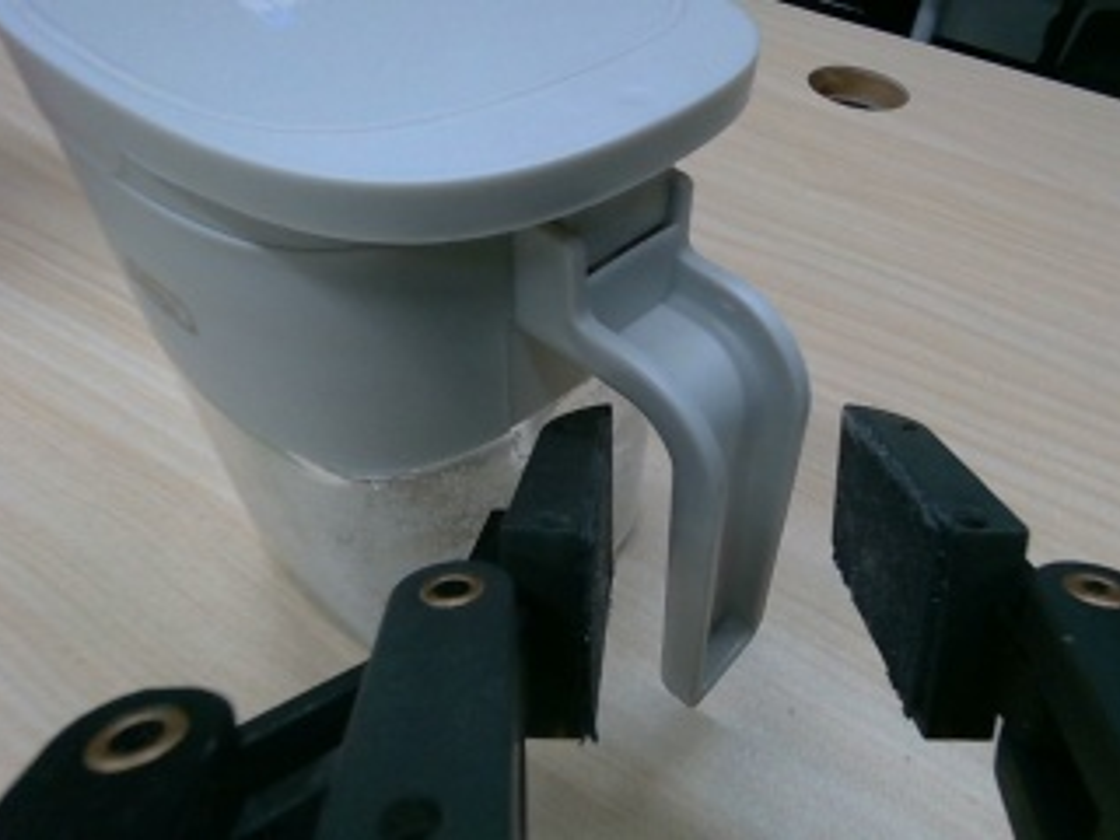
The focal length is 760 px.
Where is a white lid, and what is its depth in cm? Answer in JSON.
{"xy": [376, 120], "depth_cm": 7.7}
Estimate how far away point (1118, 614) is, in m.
0.065
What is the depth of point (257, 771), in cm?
6.1
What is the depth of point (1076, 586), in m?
0.069
